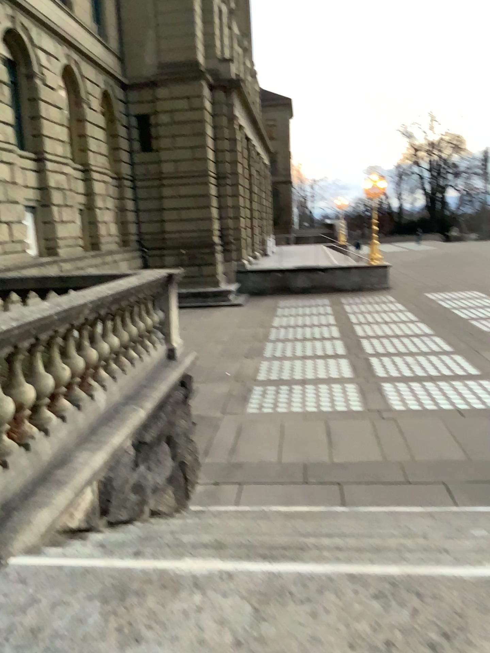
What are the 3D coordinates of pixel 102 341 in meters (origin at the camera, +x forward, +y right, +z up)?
(4.78, -1.25, -0.20)

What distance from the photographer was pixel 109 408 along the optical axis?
183 inches

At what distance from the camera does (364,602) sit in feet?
7.28

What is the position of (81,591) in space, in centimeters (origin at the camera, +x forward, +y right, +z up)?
(238, -71, -120)

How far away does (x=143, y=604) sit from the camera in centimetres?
229

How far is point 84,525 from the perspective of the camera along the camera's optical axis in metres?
3.71

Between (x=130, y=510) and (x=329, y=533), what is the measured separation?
1.70m

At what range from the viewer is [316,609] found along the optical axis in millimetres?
2182

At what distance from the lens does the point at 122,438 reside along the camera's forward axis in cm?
443

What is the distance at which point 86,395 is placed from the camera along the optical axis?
14.4 feet

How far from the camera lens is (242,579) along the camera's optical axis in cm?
240

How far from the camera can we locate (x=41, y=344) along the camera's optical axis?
367 cm

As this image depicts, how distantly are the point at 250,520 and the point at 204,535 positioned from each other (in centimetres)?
56

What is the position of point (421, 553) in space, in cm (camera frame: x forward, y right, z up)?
(337, 110, -146)

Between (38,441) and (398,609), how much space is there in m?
2.45
